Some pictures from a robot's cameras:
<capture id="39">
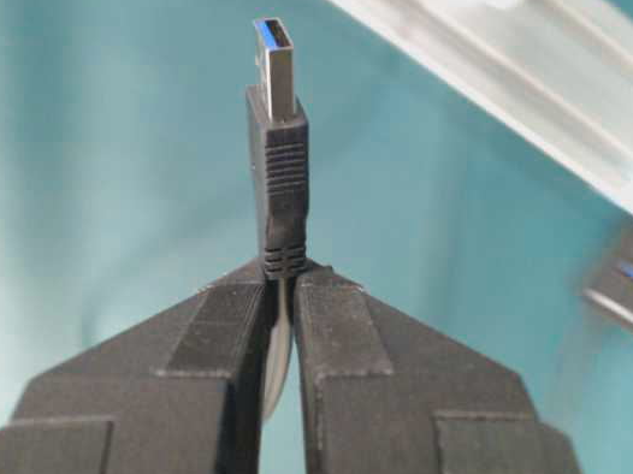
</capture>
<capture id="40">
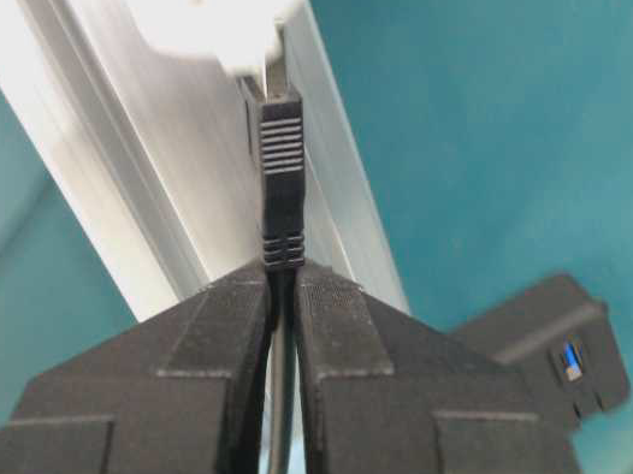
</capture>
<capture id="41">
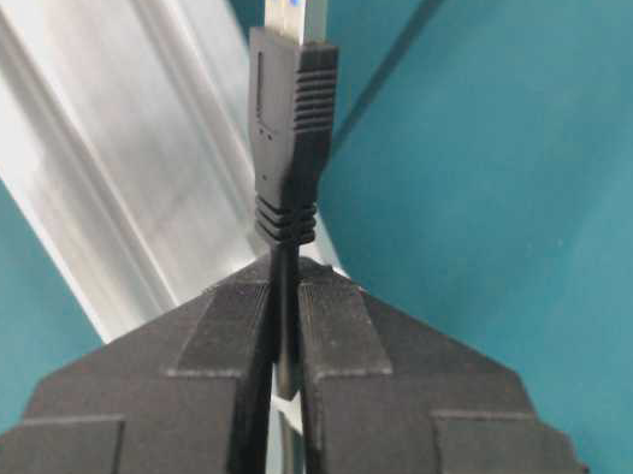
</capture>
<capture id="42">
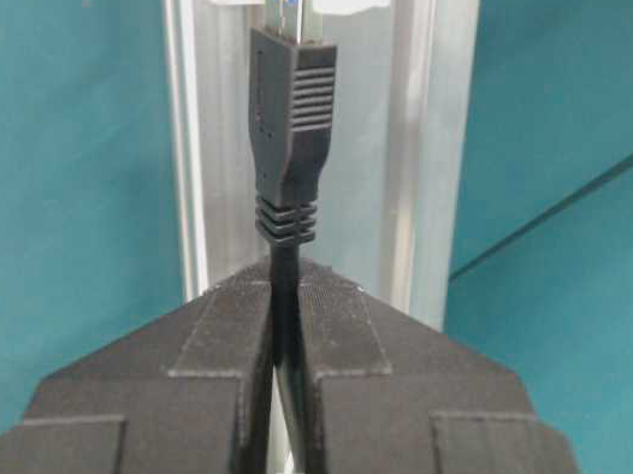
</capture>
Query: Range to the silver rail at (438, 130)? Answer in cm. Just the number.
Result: 17
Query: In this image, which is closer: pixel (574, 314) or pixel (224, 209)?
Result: pixel (224, 209)
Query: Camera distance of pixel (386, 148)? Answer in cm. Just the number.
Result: 18
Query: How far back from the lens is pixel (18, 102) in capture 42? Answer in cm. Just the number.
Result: 17
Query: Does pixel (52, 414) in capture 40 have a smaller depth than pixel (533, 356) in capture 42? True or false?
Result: true
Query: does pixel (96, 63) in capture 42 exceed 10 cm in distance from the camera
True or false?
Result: true
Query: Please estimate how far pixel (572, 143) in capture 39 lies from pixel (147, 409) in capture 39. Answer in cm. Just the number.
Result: 32
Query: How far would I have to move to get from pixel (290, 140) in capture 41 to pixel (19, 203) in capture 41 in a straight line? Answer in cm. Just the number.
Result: 8
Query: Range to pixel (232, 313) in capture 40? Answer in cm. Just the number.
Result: 11
